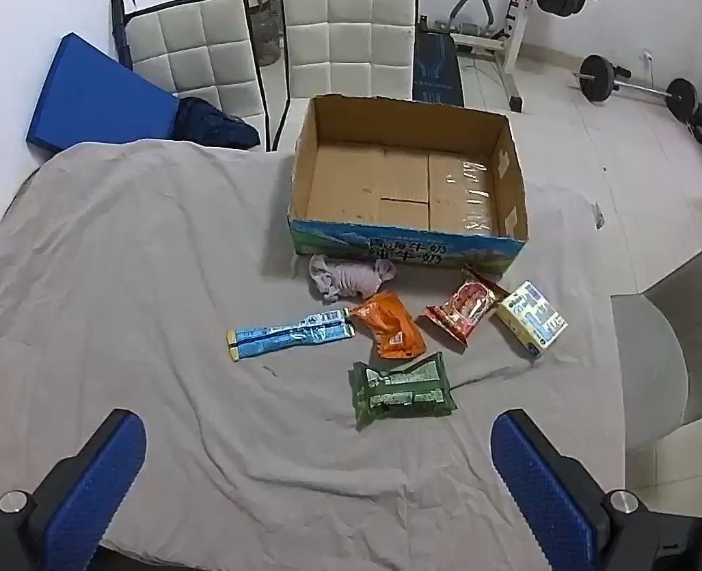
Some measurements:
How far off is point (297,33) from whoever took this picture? The depth of point (297,33) is 1.066 meters.
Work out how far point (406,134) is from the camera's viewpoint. Point (406,134) appears at a camera distance of 0.694 meters.
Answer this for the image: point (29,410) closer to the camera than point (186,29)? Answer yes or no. Yes
